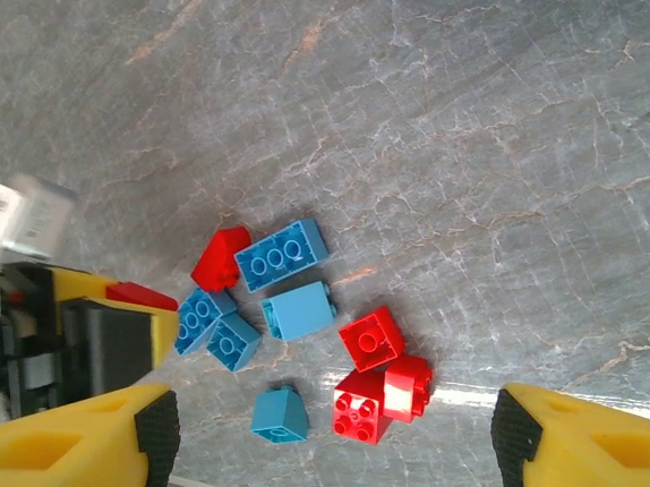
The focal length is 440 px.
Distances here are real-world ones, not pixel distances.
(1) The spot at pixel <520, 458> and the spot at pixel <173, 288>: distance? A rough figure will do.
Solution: 36 centimetres
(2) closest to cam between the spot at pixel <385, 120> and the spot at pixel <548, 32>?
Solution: The spot at pixel <548, 32>
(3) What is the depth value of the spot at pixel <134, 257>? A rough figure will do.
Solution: 42 centimetres
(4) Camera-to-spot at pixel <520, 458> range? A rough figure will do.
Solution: 8 centimetres
